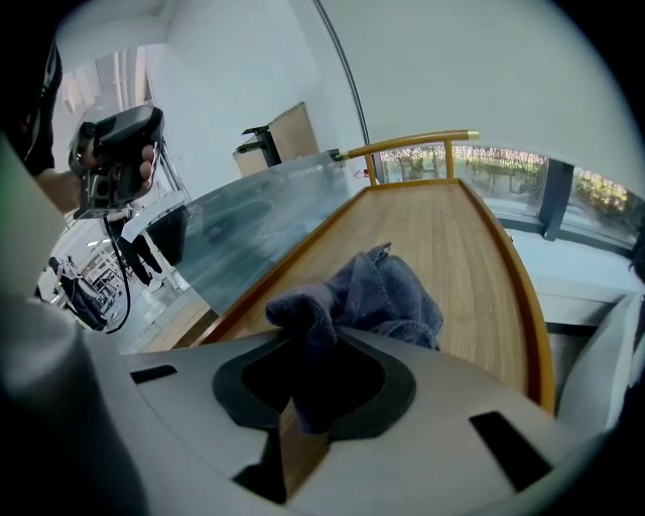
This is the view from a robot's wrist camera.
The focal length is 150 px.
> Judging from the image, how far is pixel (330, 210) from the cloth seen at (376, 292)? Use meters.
About 0.356 m.
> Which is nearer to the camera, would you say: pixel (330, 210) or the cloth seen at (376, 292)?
The closer one is the cloth seen at (376, 292).
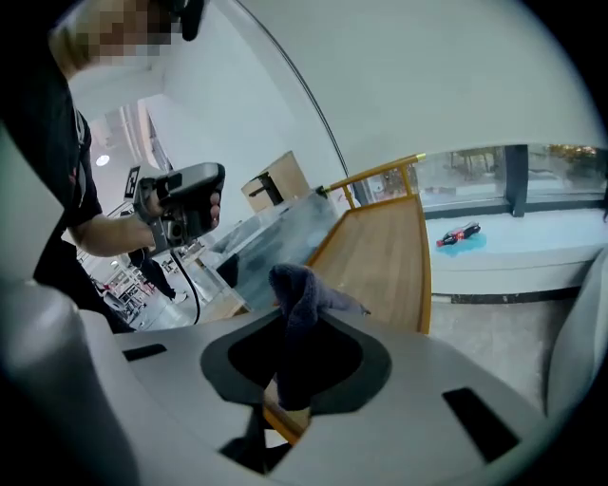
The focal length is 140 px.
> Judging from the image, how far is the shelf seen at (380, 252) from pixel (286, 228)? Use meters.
About 0.276 m.
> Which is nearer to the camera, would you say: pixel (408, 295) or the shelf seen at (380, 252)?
The closer one is pixel (408, 295).
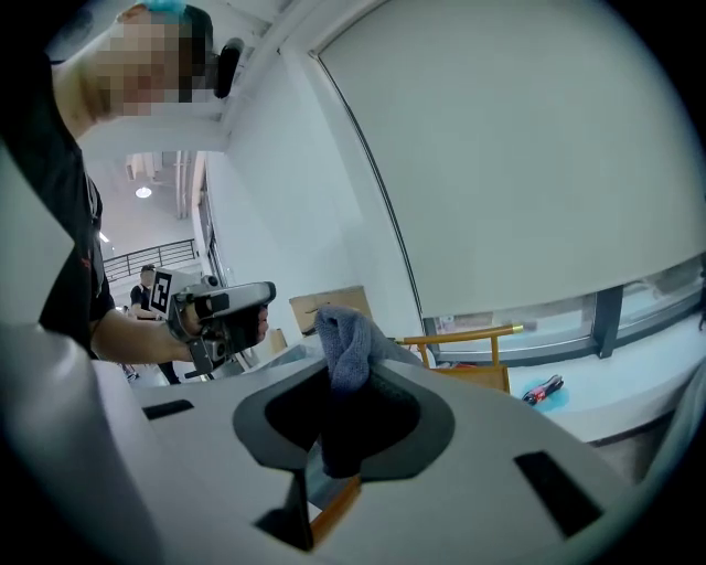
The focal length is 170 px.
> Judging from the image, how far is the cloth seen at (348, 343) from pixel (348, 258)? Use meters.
About 0.585 m.
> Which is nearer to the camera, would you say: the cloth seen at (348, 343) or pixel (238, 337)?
The closer one is the cloth seen at (348, 343).
